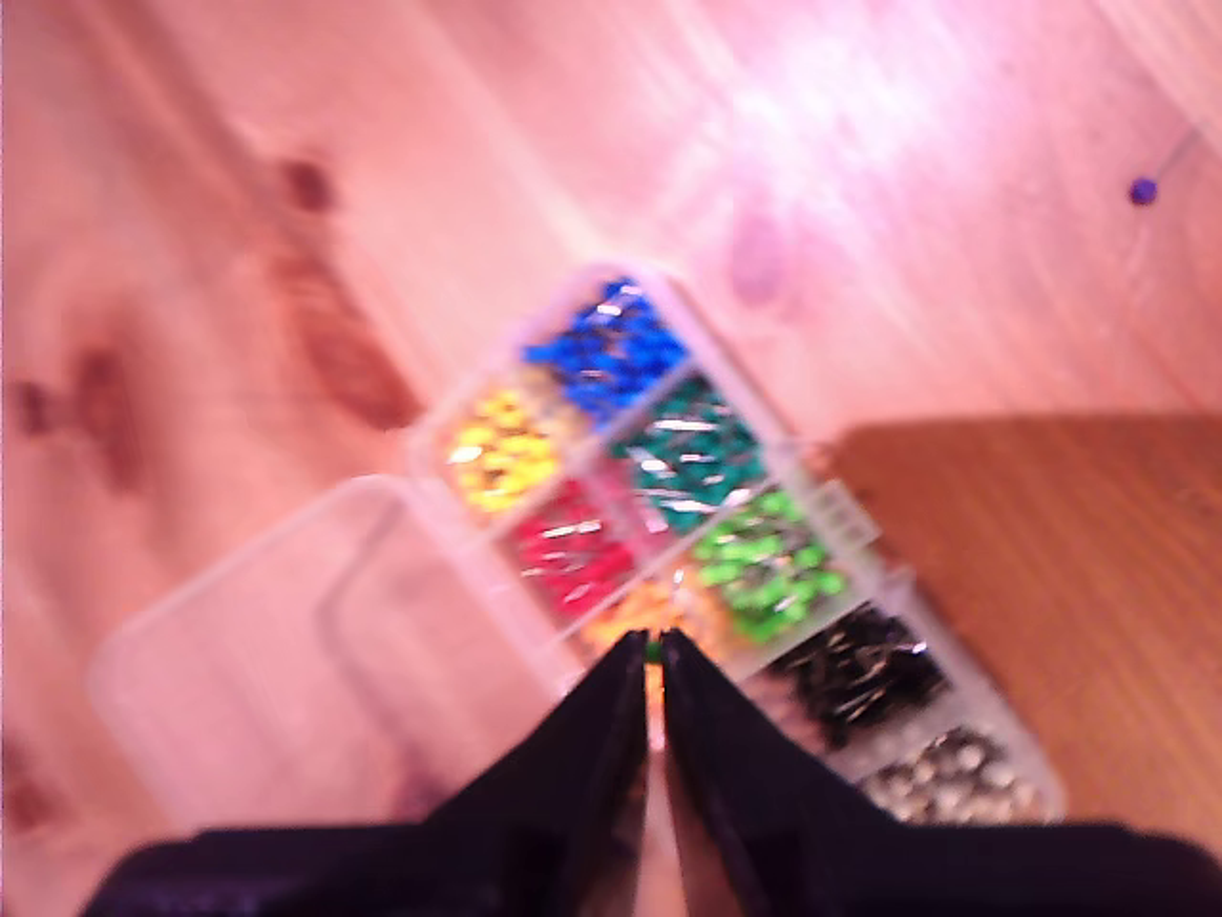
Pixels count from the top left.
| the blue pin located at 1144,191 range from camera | 13.2 cm |
